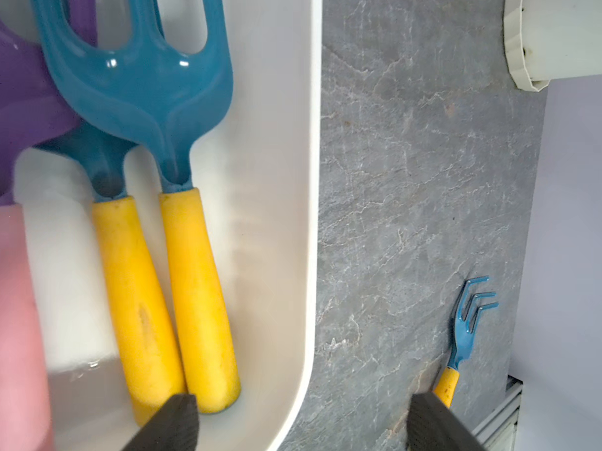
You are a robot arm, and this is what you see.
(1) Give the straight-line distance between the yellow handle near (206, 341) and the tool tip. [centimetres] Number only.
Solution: 7.4
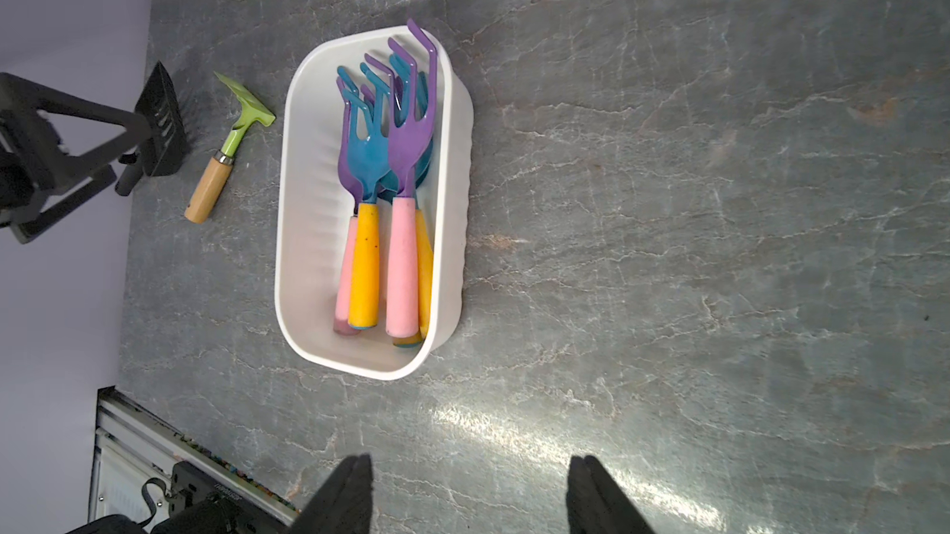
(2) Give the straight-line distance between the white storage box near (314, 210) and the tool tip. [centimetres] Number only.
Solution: 32.0
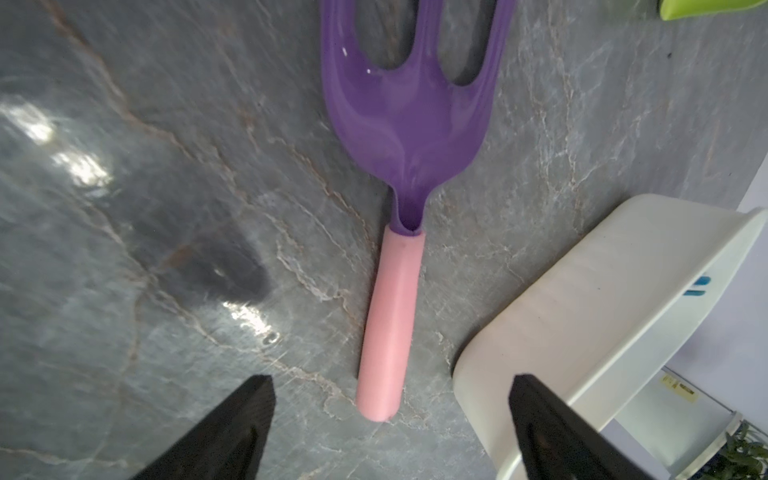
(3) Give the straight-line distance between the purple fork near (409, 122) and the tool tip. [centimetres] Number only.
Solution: 9.0
